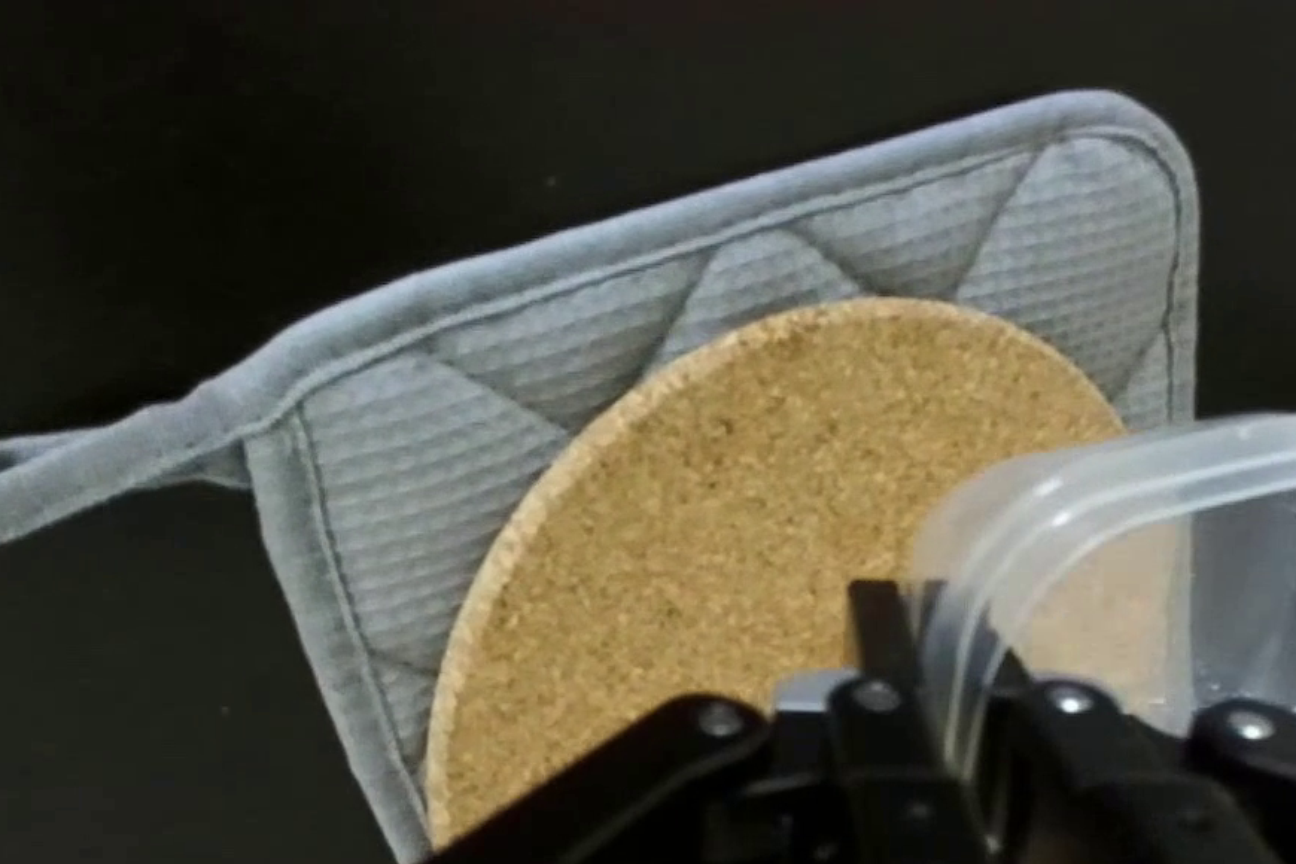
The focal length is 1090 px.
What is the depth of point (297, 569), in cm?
18.8
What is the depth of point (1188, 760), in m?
0.123
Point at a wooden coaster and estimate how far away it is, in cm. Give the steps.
Location: (741, 493)
Edges: (426, 778), (994, 319)
Span in the image = sqrt((994 - 426)^2 + (778 - 319)^2) = 730 px
Physical span: about 14.2 cm
Distance = focal length * physical span / span in the image = 1090 * 14.2 / 730 = 21.2 cm
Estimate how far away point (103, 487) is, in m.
0.172
